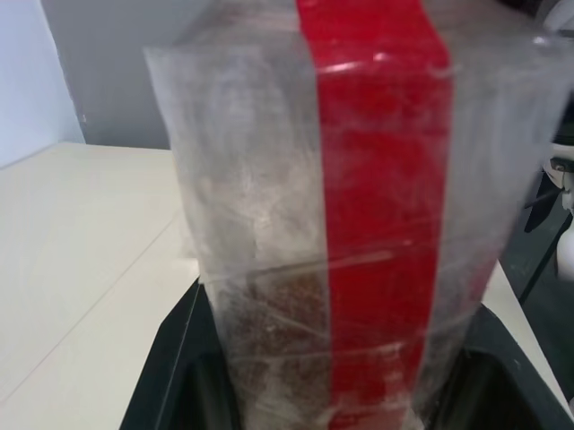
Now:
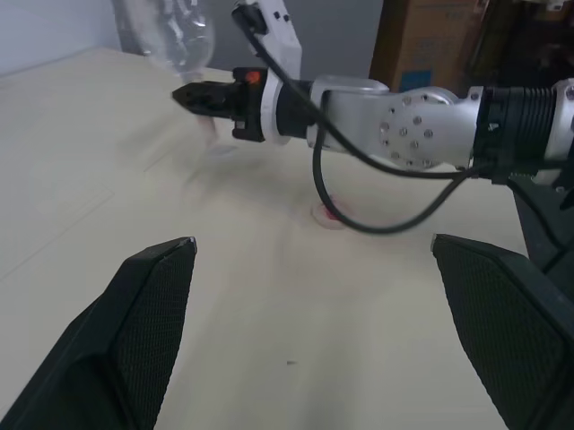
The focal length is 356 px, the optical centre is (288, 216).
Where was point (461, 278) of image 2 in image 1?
on the gripper
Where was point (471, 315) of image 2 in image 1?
on the gripper
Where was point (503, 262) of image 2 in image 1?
on the gripper
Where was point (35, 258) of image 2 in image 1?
[13, 397]
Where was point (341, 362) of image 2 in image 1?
out of view
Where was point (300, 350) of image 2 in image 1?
out of view
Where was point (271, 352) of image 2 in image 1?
out of view
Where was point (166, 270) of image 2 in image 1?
on the gripper
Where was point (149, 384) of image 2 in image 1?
on the gripper
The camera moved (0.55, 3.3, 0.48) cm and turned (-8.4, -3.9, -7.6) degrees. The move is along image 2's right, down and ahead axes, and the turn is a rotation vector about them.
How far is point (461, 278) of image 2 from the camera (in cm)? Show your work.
Match in image 1: it moves with the camera, so can't triangulate
Estimated depth ≈ 8.8 cm
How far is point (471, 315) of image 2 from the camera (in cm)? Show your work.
Match in image 1: it moves with the camera, so can't triangulate
Estimated depth ≈ 8.3 cm
